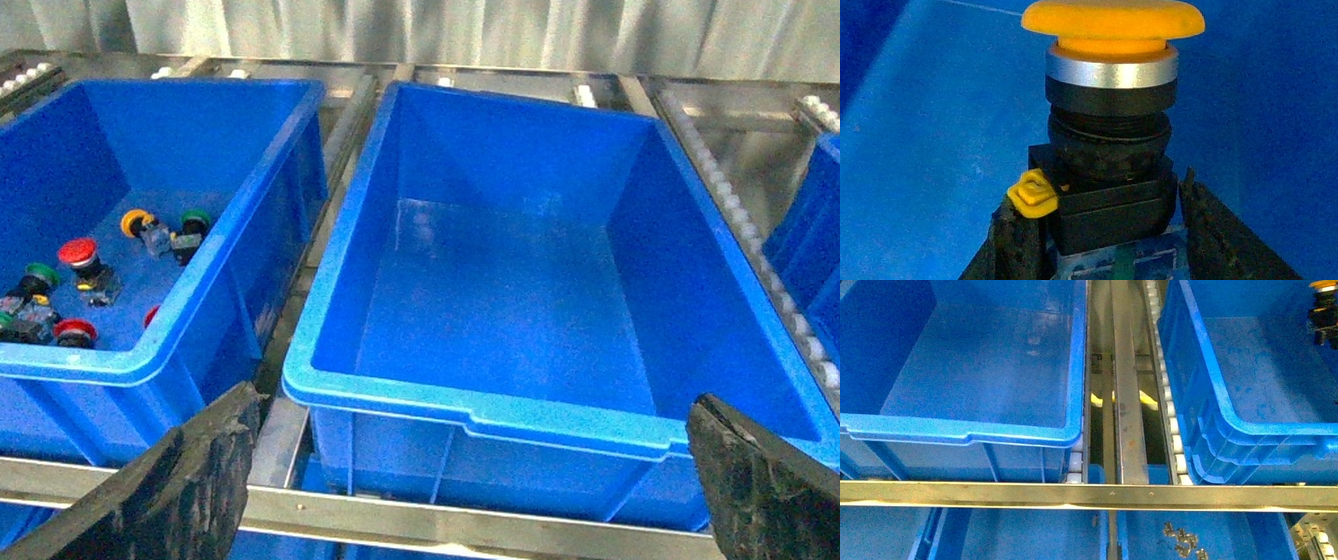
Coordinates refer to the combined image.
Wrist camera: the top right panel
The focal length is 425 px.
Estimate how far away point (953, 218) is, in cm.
26.0
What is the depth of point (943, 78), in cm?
32.5
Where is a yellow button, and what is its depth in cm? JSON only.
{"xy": [1111, 30], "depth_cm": 8.0}
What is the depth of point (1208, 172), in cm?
29.5
